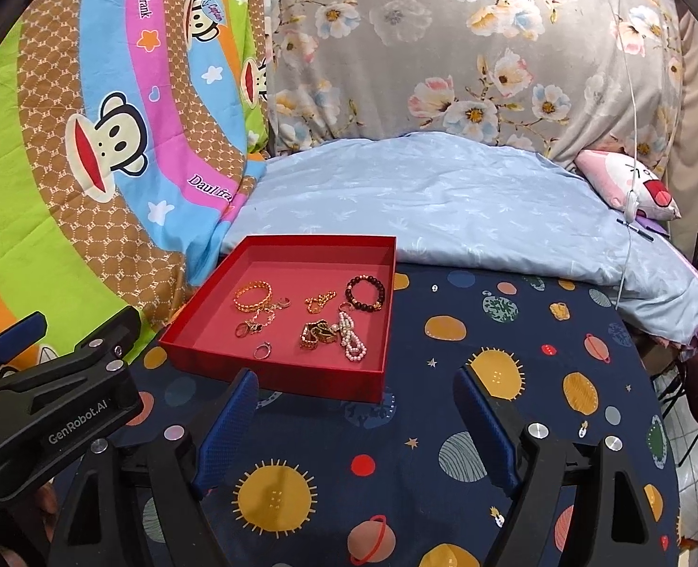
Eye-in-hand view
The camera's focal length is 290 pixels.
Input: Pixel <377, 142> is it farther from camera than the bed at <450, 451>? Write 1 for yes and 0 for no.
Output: 1
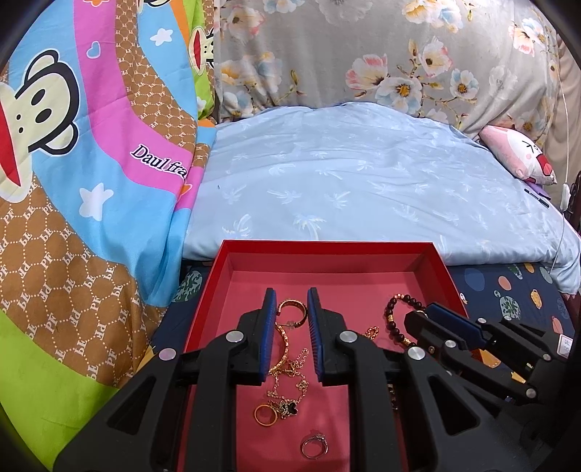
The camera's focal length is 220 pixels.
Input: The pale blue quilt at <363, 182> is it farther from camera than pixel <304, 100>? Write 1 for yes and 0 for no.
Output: 0
